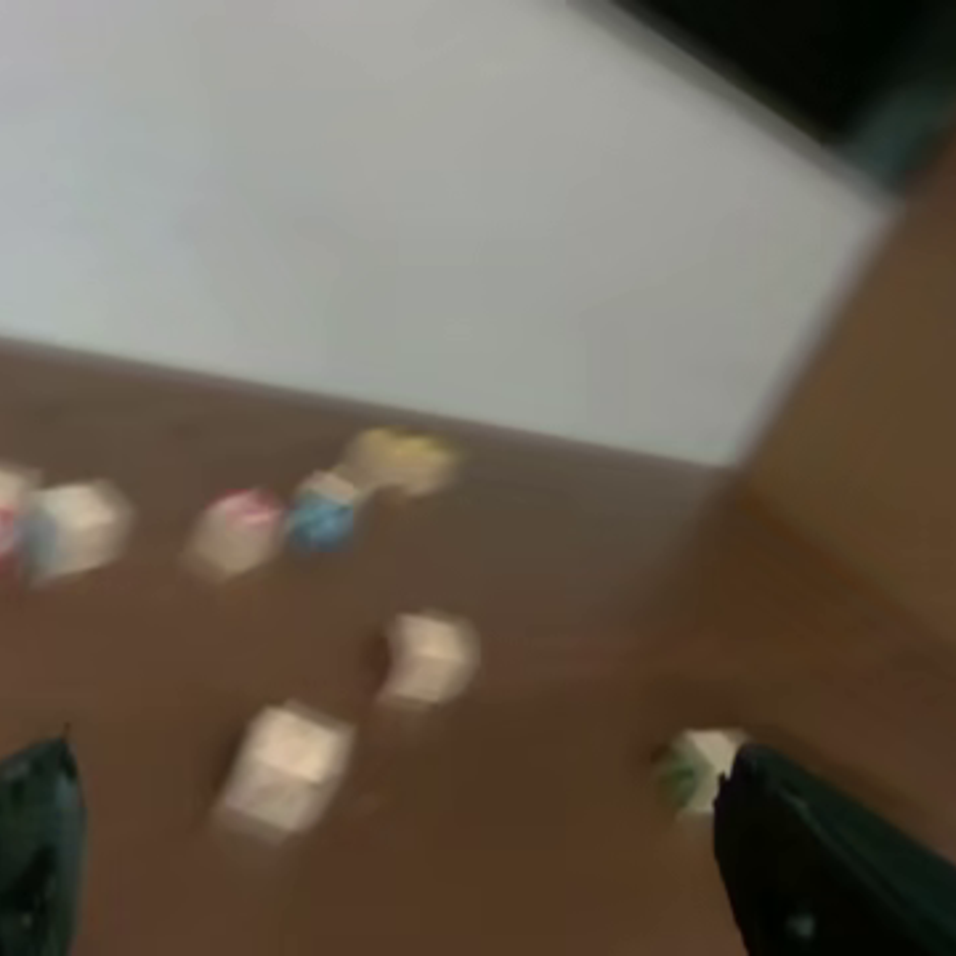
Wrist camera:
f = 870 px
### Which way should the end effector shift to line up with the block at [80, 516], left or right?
left

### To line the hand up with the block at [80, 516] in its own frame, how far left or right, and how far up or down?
left 6.0 in / down 4.9 in

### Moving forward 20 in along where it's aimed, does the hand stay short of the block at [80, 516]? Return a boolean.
false

